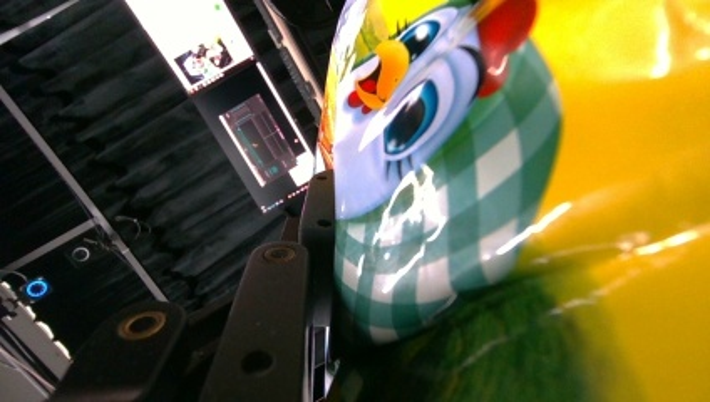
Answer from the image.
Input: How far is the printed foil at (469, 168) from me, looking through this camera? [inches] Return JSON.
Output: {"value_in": 2.5}
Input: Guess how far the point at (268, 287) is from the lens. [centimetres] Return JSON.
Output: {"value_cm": 7.4}
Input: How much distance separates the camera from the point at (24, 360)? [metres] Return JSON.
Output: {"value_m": 1.644}
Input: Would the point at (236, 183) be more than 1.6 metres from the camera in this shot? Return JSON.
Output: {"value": true}
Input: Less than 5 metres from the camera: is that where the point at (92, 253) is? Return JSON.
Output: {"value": true}
